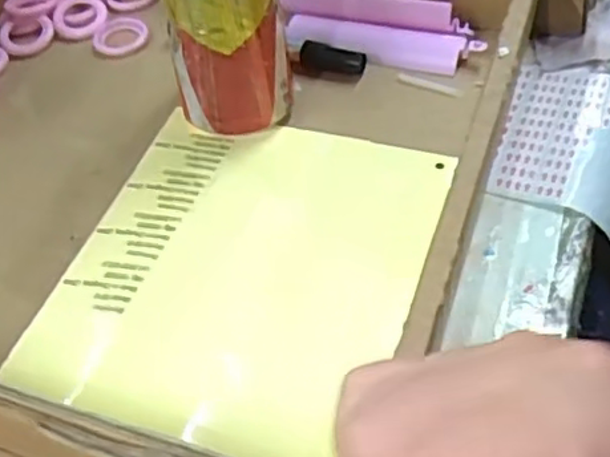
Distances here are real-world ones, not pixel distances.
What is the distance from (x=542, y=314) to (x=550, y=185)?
0.08 m

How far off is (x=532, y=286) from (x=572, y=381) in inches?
9.19

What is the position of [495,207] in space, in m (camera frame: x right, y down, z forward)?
(0.101, -0.011, 0.412)

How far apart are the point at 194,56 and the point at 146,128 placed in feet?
0.24

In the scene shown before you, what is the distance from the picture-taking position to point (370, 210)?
40.8 cm

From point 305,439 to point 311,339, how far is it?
50mm

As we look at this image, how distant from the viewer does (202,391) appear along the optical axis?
342 mm

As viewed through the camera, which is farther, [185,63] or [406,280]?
[185,63]

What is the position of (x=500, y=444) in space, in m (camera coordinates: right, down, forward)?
(0.036, 0.040, 0.145)

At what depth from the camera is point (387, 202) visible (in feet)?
1.34

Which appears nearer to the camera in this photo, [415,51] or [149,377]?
[149,377]

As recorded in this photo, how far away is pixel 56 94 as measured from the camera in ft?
1.60

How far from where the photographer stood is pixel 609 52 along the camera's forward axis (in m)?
0.48

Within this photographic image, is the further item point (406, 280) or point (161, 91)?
point (161, 91)

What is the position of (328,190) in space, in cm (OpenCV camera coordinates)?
(1.3, -2.0, 41.7)

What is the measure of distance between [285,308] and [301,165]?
9.2 centimetres

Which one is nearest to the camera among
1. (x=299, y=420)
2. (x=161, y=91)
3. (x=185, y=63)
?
(x=299, y=420)

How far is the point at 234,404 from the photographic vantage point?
0.34 m

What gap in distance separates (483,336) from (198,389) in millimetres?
134

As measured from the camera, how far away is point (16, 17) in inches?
20.70

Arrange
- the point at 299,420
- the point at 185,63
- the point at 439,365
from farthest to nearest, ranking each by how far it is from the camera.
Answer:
the point at 185,63 > the point at 299,420 > the point at 439,365

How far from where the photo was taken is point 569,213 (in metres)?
0.41

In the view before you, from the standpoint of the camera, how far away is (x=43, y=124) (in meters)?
0.48
